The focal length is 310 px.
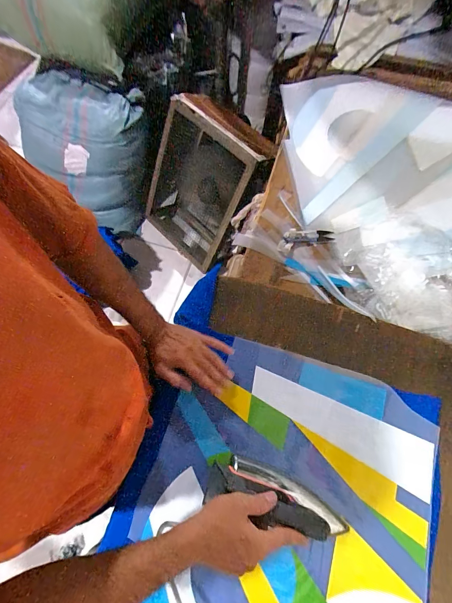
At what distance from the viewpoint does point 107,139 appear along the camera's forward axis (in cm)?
118.3

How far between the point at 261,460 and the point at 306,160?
0.737 meters

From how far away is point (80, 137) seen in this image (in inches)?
47.16

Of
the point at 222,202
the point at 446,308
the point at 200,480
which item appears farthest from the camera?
the point at 222,202

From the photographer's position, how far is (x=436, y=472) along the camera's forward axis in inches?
21.68

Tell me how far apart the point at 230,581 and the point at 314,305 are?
50.3 cm

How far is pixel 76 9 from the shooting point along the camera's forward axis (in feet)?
3.532

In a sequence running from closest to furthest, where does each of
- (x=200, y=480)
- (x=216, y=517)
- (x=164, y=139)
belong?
(x=216, y=517)
(x=200, y=480)
(x=164, y=139)

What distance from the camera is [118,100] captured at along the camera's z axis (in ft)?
3.854

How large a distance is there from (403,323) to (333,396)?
233 millimetres

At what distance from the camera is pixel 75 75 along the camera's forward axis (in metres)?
1.195

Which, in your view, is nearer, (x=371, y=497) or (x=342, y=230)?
(x=371, y=497)

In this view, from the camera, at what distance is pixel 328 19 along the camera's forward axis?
3.099ft

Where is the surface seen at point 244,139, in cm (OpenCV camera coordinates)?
(7.0, -62.5, 120.3)

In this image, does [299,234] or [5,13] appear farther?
[5,13]

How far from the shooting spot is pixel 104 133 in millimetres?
1173

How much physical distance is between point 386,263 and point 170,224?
116.9 cm

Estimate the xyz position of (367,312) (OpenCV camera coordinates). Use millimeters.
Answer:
(294, 25, 658)

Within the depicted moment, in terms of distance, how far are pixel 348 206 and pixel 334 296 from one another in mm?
261

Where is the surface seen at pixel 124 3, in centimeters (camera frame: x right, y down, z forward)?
(-35.9, -104.5, 108.0)

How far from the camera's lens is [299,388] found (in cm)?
58.0

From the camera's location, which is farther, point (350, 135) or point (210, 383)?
point (350, 135)

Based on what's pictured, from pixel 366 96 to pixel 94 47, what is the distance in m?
0.985
